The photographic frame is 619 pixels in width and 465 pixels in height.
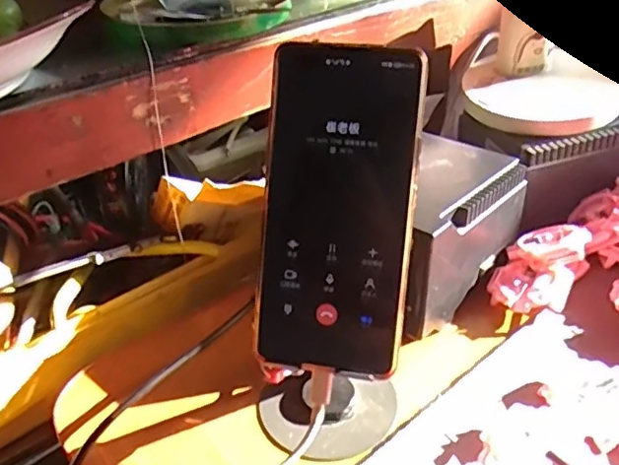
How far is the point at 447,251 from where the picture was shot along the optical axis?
377 mm

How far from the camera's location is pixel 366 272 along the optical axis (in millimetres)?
305

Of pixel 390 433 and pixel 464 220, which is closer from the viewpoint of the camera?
pixel 390 433

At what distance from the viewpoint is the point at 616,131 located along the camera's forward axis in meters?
0.473

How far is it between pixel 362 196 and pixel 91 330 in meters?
0.232

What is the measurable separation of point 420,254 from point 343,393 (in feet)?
0.311

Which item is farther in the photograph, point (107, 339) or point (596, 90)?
point (596, 90)

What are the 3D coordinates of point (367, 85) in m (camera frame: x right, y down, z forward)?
(0.028, -0.073, 0.298)

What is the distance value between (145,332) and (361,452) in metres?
0.193

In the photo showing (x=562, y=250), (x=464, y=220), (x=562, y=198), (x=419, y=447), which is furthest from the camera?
(x=562, y=198)

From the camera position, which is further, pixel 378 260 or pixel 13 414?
pixel 13 414

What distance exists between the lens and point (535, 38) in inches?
19.86

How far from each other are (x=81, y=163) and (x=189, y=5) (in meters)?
0.154

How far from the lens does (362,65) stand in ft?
0.972

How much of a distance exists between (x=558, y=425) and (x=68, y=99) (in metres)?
0.322

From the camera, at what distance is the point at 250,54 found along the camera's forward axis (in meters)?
0.399

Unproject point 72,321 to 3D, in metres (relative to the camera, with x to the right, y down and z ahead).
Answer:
(-0.164, 0.062, 0.419)

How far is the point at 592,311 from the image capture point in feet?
1.371

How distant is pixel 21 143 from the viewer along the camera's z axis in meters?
0.317

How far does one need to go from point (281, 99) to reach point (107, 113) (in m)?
0.110

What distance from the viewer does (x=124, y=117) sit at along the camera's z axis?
356 mm

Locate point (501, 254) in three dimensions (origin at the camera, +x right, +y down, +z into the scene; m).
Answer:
(0.143, 0.017, 0.450)

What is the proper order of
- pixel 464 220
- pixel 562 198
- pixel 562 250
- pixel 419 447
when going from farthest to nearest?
pixel 562 198 > pixel 562 250 > pixel 464 220 > pixel 419 447
